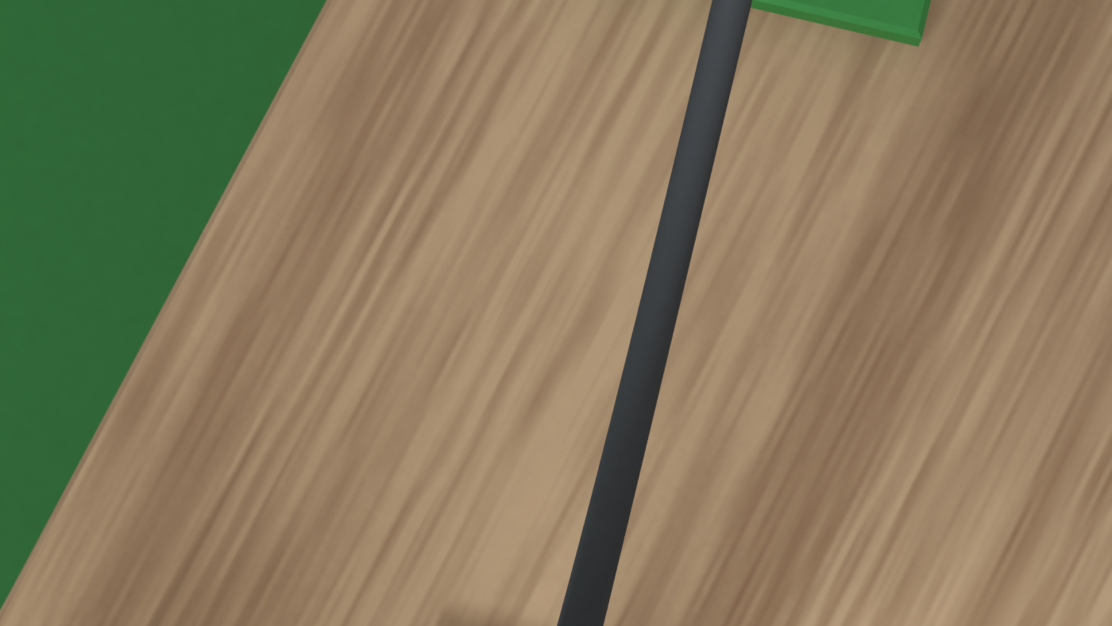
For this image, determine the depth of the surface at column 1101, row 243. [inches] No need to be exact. 43 inches
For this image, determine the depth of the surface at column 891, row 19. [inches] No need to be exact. 43 inches
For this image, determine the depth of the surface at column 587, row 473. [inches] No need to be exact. 43 inches
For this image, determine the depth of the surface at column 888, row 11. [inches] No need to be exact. 43 inches
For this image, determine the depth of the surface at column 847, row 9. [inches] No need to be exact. 43 inches
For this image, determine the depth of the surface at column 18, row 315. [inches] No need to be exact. 80 inches
